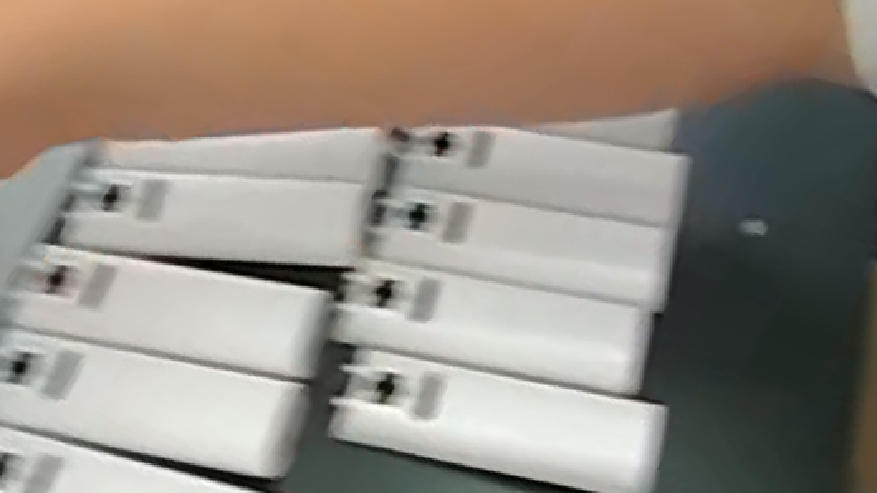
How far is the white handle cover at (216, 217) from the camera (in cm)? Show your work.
Edges: (68, 208), (367, 229)
Real size ≈ 10.7 cm
Size in the image = √((367 - 68)² + (229 - 208)²) = 300 px
Focal length ≈ 1230 px
Distance = focal length · real size / size in the image = 1230 · 10.7 / 300 = 43.9 cm
